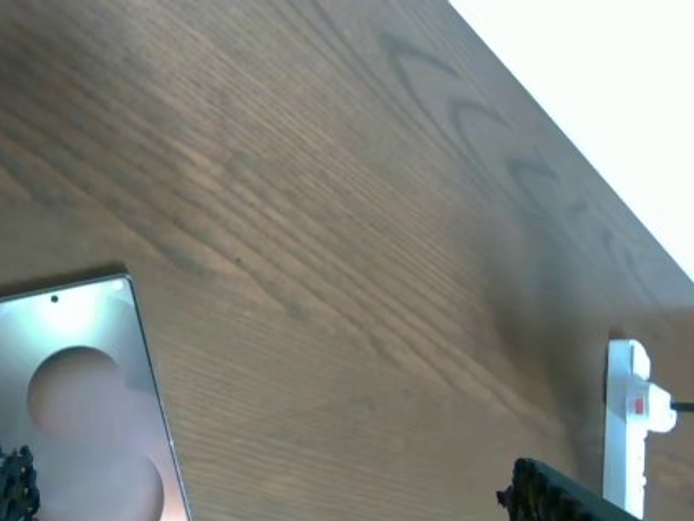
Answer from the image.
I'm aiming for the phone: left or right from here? left
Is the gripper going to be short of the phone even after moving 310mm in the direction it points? no
